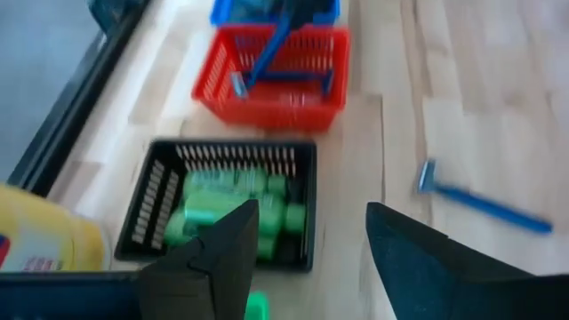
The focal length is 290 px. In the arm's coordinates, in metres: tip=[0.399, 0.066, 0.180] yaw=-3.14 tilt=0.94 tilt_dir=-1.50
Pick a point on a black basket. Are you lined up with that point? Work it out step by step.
Black basket: at (156, 200)
Where the gripper would land if it went straight down: (317, 290)
Error right in the image ≈ -0.145 m
Error up in the image ≈ 0.074 m
Image right, in the arm's axes = (cos(yaw), sin(yaw)) = (cos(-3.14), sin(-3.14)) = (-1.000, -0.002)
Image up, in the arm's axes = (-sin(yaw), cos(yaw)) = (0.002, -1.000)
Move = error right * image right + error up * image up = -0.145 * (-1.000, -0.002) + 0.074 * (0.002, -1.000) = (0.145, -0.074) m
Goal = tip + move = (0.399, 0.066) + (0.145, -0.074) = (0.544, -0.008) m
Length of the move = sqrt(0.145^2 + (-0.074)^2) = 0.163 m
Lined up (within 0.02 m)? 0.163 >= 0.02, so no
